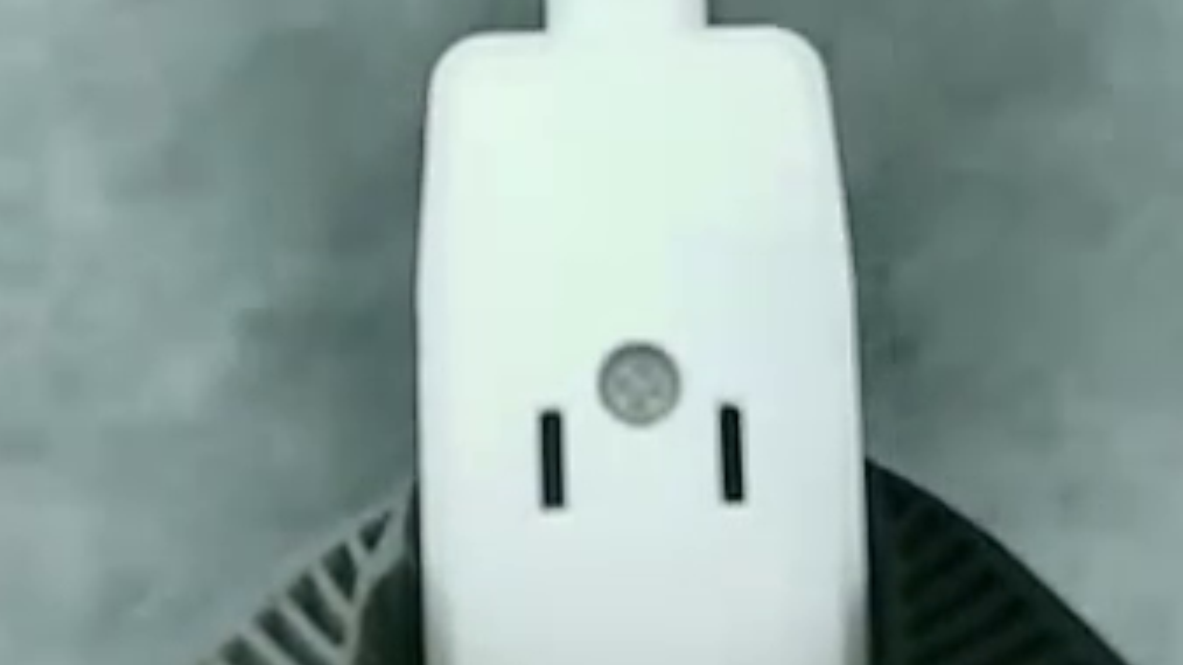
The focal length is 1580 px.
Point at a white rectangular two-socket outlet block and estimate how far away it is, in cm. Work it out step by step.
Pixel: (638, 320)
Edges: (422, 353), (856, 341)
Size in pixels = sqrt((856 - 422)^2 + (353 - 341)^2) = 434 px
True size: about 2.8 cm
Distance from the camera = focal length * true size / size in pixels = 1580 * 2.8 / 434 = 10.2 cm
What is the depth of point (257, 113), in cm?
12.2
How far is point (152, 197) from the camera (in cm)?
12.2
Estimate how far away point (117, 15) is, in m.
0.120
